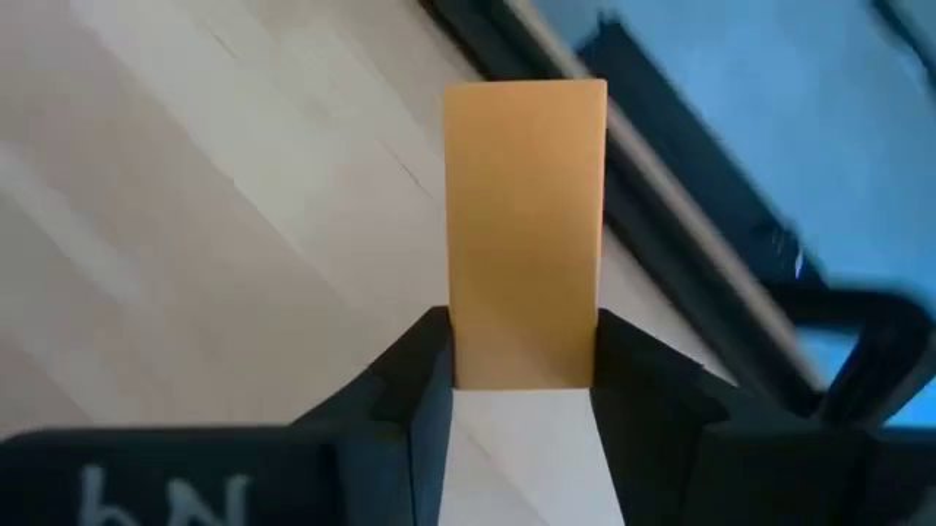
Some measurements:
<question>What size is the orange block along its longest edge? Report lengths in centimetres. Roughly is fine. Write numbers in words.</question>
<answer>Six centimetres</answer>
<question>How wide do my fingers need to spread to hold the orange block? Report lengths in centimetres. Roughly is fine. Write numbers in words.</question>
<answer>Three centimetres</answer>
